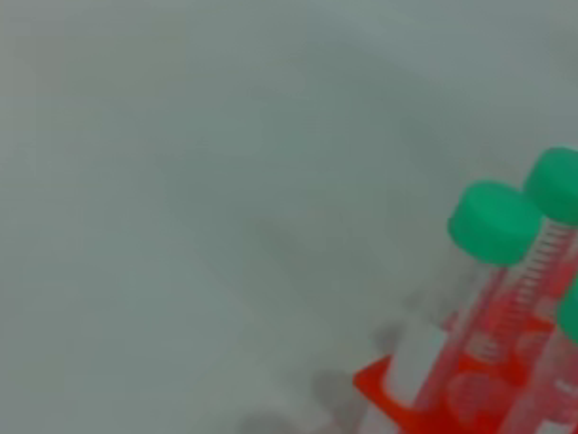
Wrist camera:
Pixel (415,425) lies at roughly 302 millimeters from the camera.
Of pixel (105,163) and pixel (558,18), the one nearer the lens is pixel (105,163).
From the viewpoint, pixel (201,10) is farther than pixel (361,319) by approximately 148 millimeters.
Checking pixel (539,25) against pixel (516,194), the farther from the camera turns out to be pixel (539,25).
